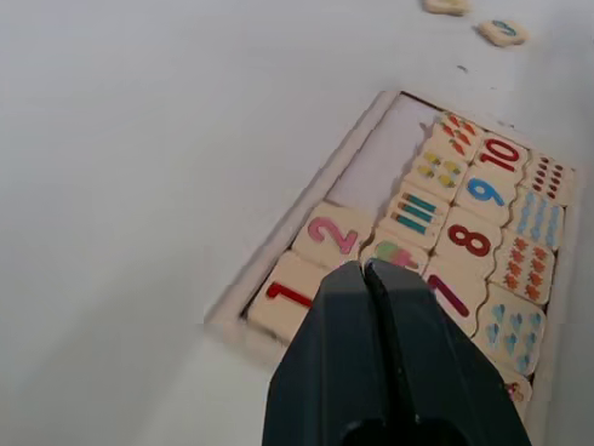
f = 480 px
measured depth of point (498, 95) - 31.5 cm
depth to point (409, 72) - 31.3 cm
point (278, 242) depth value - 20.8 cm
point (478, 255) distance to camera - 21.6 cm
Euclidean point (576, 346)–point (478, 255) - 5.6 cm
